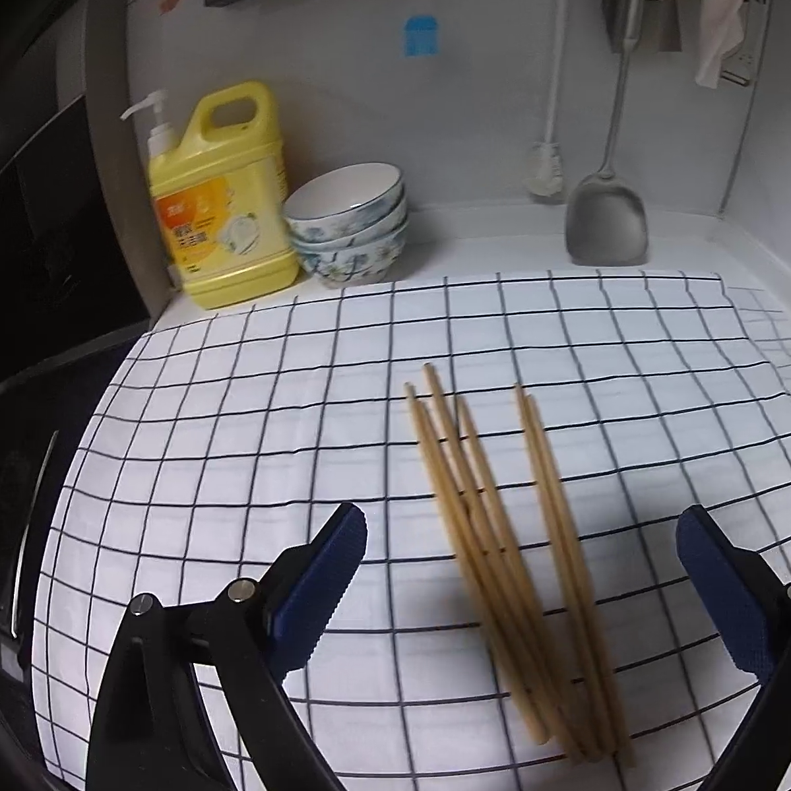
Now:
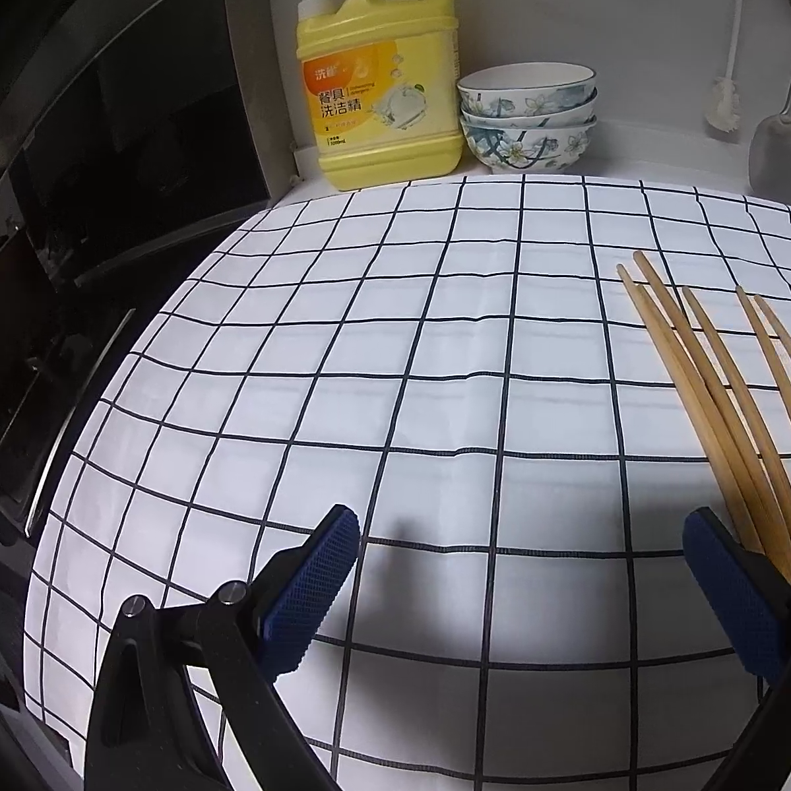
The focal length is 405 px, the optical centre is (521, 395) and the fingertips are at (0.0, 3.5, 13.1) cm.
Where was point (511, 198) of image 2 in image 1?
[330, 318]
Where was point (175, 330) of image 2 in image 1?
[93, 464]
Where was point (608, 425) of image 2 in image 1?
[380, 537]
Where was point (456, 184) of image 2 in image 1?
[287, 306]
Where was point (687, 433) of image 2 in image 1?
[441, 536]
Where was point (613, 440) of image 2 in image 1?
[382, 549]
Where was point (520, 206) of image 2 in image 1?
[336, 326]
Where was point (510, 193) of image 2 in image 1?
[329, 313]
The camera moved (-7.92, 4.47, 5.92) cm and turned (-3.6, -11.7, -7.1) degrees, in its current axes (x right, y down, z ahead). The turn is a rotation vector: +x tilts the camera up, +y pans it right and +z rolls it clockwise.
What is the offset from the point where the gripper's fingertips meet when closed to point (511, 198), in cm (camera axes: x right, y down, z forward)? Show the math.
Same point in image 1: (330, 318)
Lens distortion: too large to triangulate
Estimated depth ≈ 27.7 cm
Right of the camera ≈ -0.8 cm
Down from the camera ≈ -14.7 cm
From the fingertips = (right, down, depth) - fingertips = (-0.8, -14.7, 27.7) - (0.0, 3.5, 13.1) = (-0.8, -18.2, 14.6) cm
Would the fingertips close on that exact spot? no
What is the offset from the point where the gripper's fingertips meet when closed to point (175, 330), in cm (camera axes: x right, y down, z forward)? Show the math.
Same point in image 1: (93, 464)
Lens distortion: too large to triangulate
Estimated depth ≈ 19.4 cm
Right of the camera ≈ -23.1 cm
Down from the camera ≈ -4.4 cm
From the fingertips = (right, down, depth) - fingertips = (-23.1, -4.4, 19.4) - (0.0, 3.5, 13.1) = (-23.1, -7.9, 6.3) cm
Would the fingertips close on that exact spot? no
